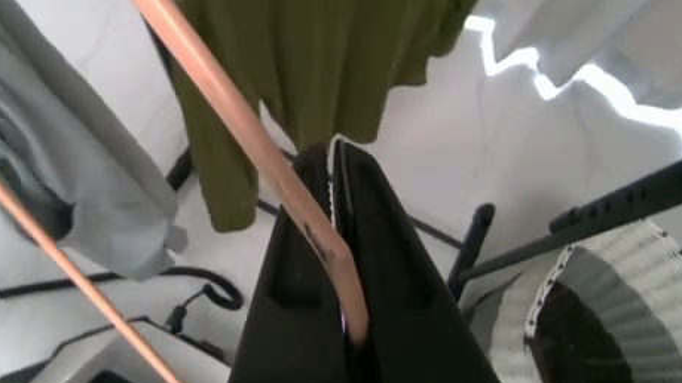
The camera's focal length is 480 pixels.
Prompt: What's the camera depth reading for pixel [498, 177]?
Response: It's about 128.1 centimetres away.

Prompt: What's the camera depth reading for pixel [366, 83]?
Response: It's about 62.5 centimetres away.

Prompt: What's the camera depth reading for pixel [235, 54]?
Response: It's about 42.3 centimetres away.

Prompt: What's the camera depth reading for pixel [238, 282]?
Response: It's about 112.7 centimetres away.

